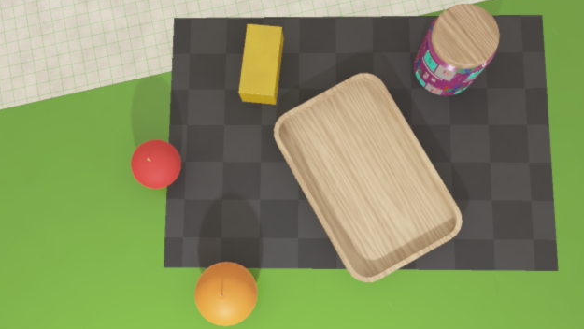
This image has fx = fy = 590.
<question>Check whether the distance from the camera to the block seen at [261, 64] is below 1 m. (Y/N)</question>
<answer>Y</answer>
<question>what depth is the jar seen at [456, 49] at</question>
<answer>about 0.727 m</answer>
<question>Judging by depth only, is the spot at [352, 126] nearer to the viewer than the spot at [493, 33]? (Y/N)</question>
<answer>N</answer>
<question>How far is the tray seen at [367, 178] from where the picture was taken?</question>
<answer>about 0.831 m</answer>
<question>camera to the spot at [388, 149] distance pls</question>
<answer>about 0.836 m</answer>
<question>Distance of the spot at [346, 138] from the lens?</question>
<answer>about 0.841 m</answer>
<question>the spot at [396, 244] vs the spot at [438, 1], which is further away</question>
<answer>the spot at [438, 1]</answer>
